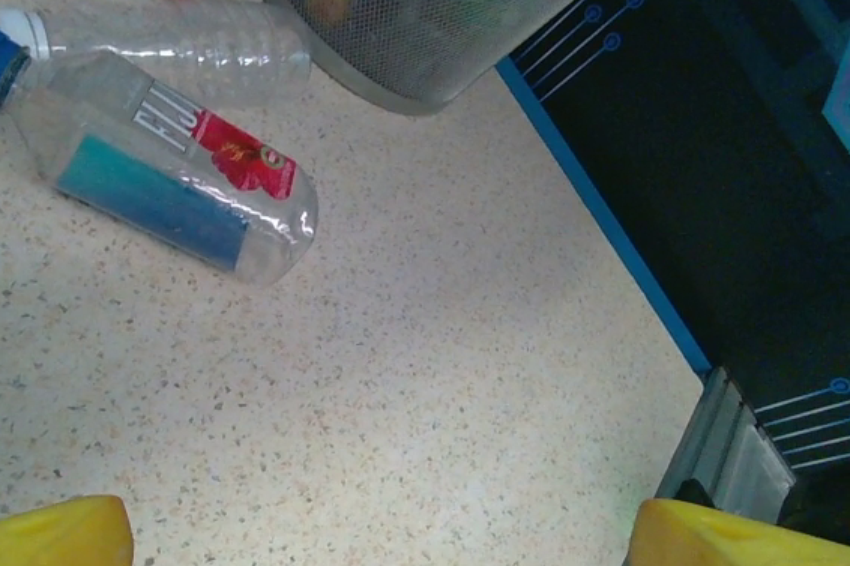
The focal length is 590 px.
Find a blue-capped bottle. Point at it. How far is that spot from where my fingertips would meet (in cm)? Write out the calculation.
Where the fingertips would meet: pixel (378, 530), depth ≈ 9.3 cm
Blue-capped bottle: pixel (125, 144), depth ≈ 23.7 cm
Ahead = object depth - fingertip depth = 23.7 - 9.3 = 14.4 cm
Right of the fingertips ≈ -10.1 cm
Down from the fingertips ≈ -10.4 cm
Straight-line distance = √(ahead² + right² + down²) = √(14.4² + (-10.1)² + (-10.4)²) = 20.4 cm
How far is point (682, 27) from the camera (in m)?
0.571
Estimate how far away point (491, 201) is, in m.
0.495
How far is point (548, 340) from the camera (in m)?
0.457
